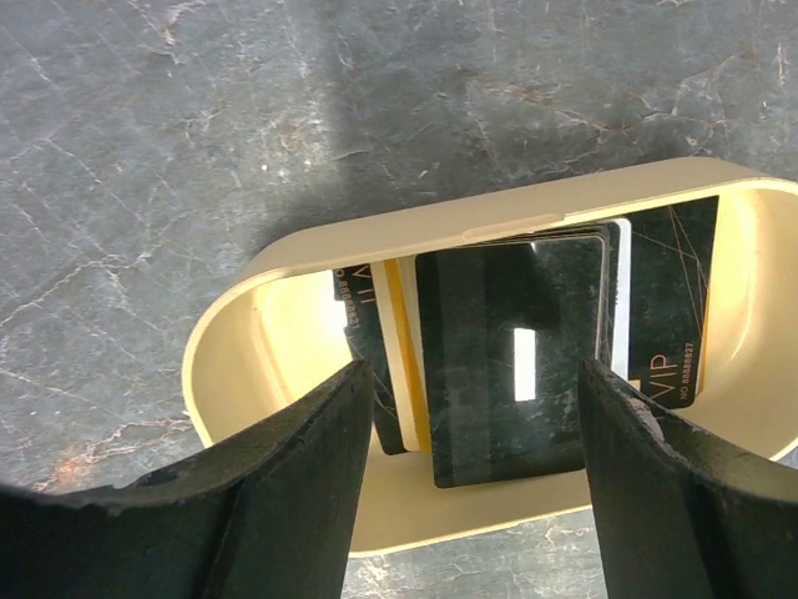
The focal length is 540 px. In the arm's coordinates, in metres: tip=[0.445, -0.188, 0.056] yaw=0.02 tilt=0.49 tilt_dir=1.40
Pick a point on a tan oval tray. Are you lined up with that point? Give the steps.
Tan oval tray: at (263, 350)
Going straight down, the gripper lands at: (467, 342)
Offset right in the picture ≈ -0.067 m
Offset up in the picture ≈ -0.010 m
Picture right, in the arm's axes = (cos(yaw), sin(yaw)) = (cos(0.02), sin(0.02)) = (1.000, 0.020)
Picture up, in the arm's axes = (-sin(yaw), cos(yaw)) = (-0.020, 1.000)
Move = offset right · picture right + offset up · picture up = -0.067 · (1.000, 0.020) + (-0.010) · (-0.020, 1.000) = (-0.067, -0.011) m
Goal = tip + move = (0.445, -0.188) + (-0.067, -0.011) = (0.378, -0.199) m
Distance to move = √((-0.067)² + (-0.011)²) = 0.068 m
Lined up (within 0.02 m)? 0.068 ≥ 0.02, so no
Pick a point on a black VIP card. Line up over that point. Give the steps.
Black VIP card: at (513, 312)
Going straight down, the gripper lands at: (467, 342)
Offset right in the picture ≈ 0.013 m
Offset up in the picture ≈ 0.011 m
Picture right, in the arm's axes = (cos(yaw), sin(yaw)) = (cos(0.02), sin(0.02)) = (1.000, 0.020)
Picture up, in the arm's axes = (-sin(yaw), cos(yaw)) = (-0.020, 1.000)
Move = offset right · picture right + offset up · picture up = 0.013 · (1.000, 0.020) + 0.011 · (-0.020, 1.000) = (0.013, 0.011) m
Goal = tip + move = (0.445, -0.188) + (0.013, 0.011) = (0.458, -0.177) m
Distance to move = √(0.013² + 0.011²) = 0.017 m
Lined up to begin with (within 0.02 m)? 0.017 < 0.02, so yes
